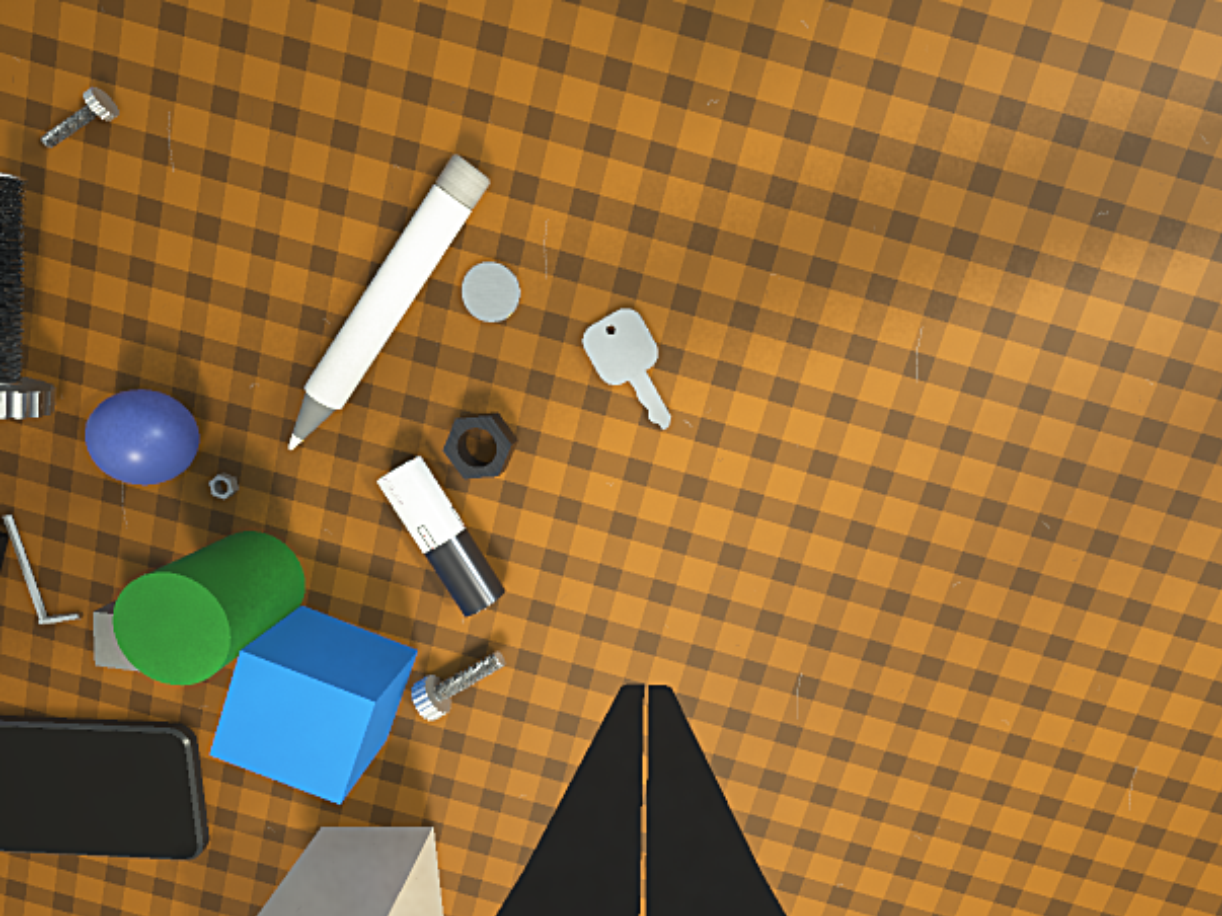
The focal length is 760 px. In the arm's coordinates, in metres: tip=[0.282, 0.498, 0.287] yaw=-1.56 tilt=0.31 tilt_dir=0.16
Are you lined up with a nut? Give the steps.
Nut: at (467, 459)
Going straight down, the gripper lands at: (669, 489)
Offset right in the image: about -0.086 m
Offset up in the image: about 0.012 m
Image right, in the arm's axes = (cos(yaw), sin(yaw)) = (cos(-1.56), sin(-1.56)) = (0.011, -1.000)
Image up, in the arm's axes = (-sin(yaw), cos(yaw)) = (1.000, 0.011)
Move = offset right * image right + offset up * image up = -0.086 * (0.011, -1.000) + 0.012 * (1.000, 0.011) = (0.011, 0.086) m
Goal = tip + move = (0.282, 0.498) + (0.011, 0.086) = (0.293, 0.584) m
Length of the move = sqrt(0.011^2 + 0.086^2) = 0.087 m
Lined up (within 0.02 m)? 0.087 >= 0.02, so no
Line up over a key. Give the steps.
Key: at (627, 357)
Going straight down, the gripper lands at: (669, 489)
Offset right in the image: about -0.018 m
Offset up in the image: about 0.056 m
Image right, in the arm's axes = (cos(yaw), sin(yaw)) = (cos(-1.56), sin(-1.56)) = (0.011, -1.000)
Image up, in the arm's axes = (-sin(yaw), cos(yaw)) = (1.000, 0.011)
Move = offset right * image right + offset up * image up = -0.018 * (0.011, -1.000) + 0.056 * (1.000, 0.011) = (0.056, 0.019) m
Goal = tip + move = (0.282, 0.498) + (0.056, 0.019) = (0.338, 0.517) m
Length of the move = sqrt(0.056^2 + 0.019^2) = 0.059 m
Already lined up (within 0.02 m)? 0.059 >= 0.02, so no
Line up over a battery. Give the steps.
Battery: at (442, 536)
Going straight down, the gripper lands at: (669, 489)
Offset right in the image: about -0.094 m
Offset up in the image: about -0.019 m
Image right, in the arm's axes = (cos(yaw), sin(yaw)) = (cos(-1.56), sin(-1.56)) = (0.011, -1.000)
Image up, in the arm's axes = (-sin(yaw), cos(yaw)) = (1.000, 0.011)
Move = offset right * image right + offset up * image up = -0.094 * (0.011, -1.000) + (-0.019) * (1.000, 0.011) = (-0.020, 0.094) m
Goal = tip + move = (0.282, 0.498) + (-0.020, 0.094) = (0.262, 0.592) m
Length of the move = sqrt((-0.020)^2 + 0.094^2) = 0.096 m
Already lined up (within 0.02 m)? 0.096 >= 0.02, so no
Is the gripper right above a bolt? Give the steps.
Bolt: at (440, 692)
Going straight down, the gripper lands at: (669, 489)
Offset right in the image: about -0.100 m
Offset up in the image: about -0.094 m
Image right, in the arm's axes = (cos(yaw), sin(yaw)) = (cos(-1.56), sin(-1.56)) = (0.011, -1.000)
Image up, in the arm's axes = (-sin(yaw), cos(yaw)) = (1.000, 0.011)
Move = offset right * image right + offset up * image up = -0.100 * (0.011, -1.000) + (-0.094) * (1.000, 0.011) = (-0.095, 0.099) m
Goal = tip + move = (0.282, 0.498) + (-0.095, 0.099) = (0.187, 0.597) m
Length of the move = sqrt((-0.095)^2 + 0.099^2) = 0.137 m
Lined up (within 0.02 m)? 0.137 >= 0.02, so no
